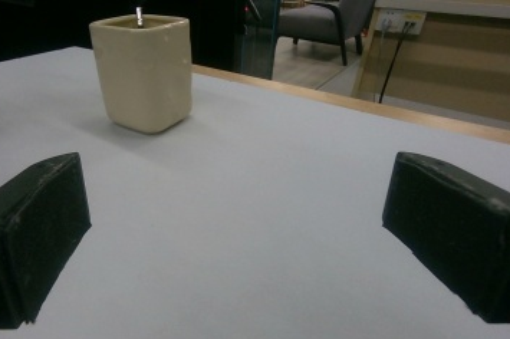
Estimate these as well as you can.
Prompt: How wide is the cup located at (x=142, y=53) where the fingers would close on it?
Response: ~9.5 cm

Prompt: Find the distance between the cup located at (x=142, y=53) and the camera.
Response: ~29.0 cm

